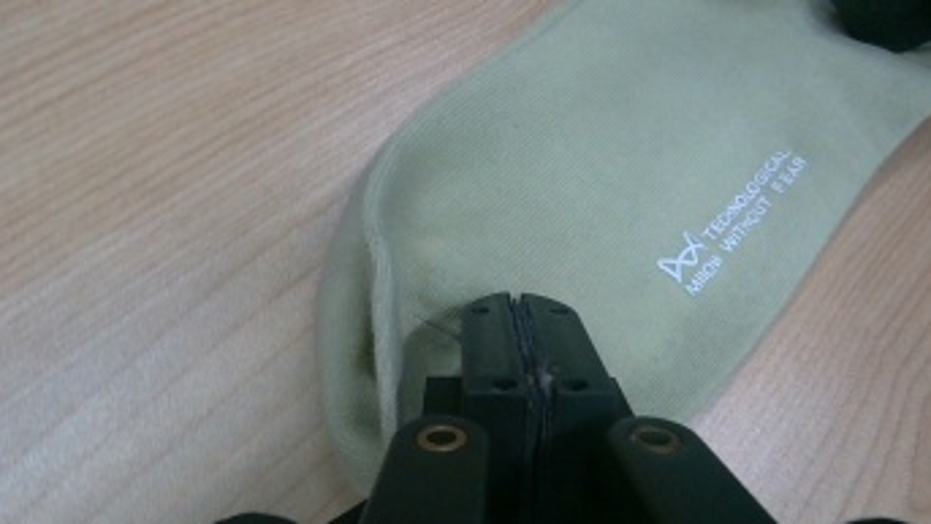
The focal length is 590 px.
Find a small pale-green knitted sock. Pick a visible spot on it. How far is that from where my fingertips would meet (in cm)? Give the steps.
Where the fingertips would meet: pixel (509, 365), depth ≈ 11.4 cm
Small pale-green knitted sock: pixel (628, 177), depth ≈ 11.5 cm
Ahead = object depth − fingertip depth = 11.5 − 11.4 = 0.1 cm
Right of the fingertips ≈ 2.4 cm
Down from the fingertips ≈ -3.7 cm
Straight-line distance = √(ahead² + right² + down²) = √(0.1² + 2.4² + (-3.7)²) = 4.4 cm
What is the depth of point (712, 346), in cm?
10.5
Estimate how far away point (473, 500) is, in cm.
6.0
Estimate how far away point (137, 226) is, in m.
0.11
